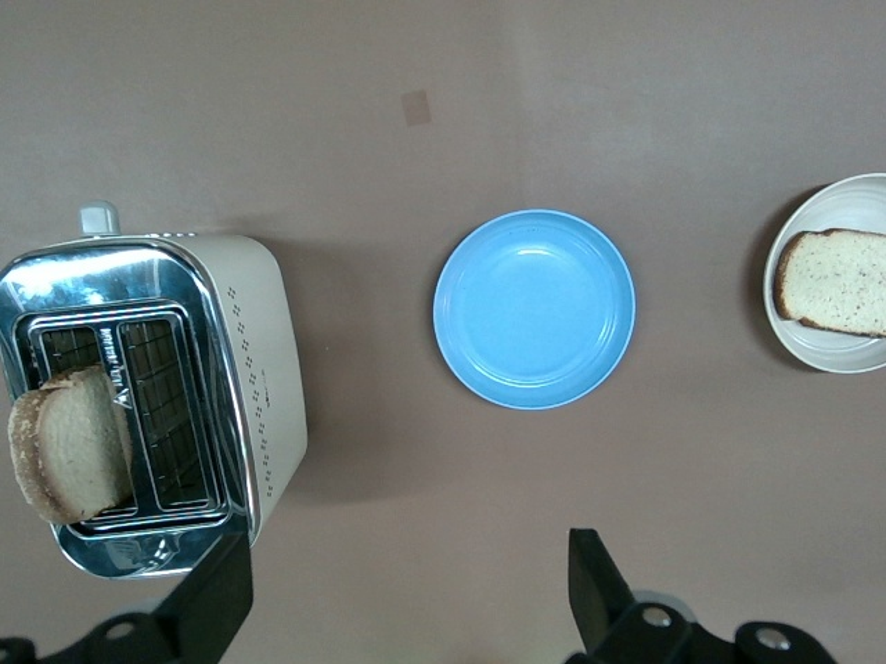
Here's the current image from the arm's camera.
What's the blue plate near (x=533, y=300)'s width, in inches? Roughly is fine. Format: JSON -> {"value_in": 8}
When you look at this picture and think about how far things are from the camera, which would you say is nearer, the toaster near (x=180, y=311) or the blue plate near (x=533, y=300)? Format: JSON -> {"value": "toaster"}
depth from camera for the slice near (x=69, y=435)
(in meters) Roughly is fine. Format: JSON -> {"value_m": 0.35}
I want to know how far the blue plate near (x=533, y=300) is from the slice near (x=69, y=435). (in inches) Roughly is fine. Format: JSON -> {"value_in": 16}
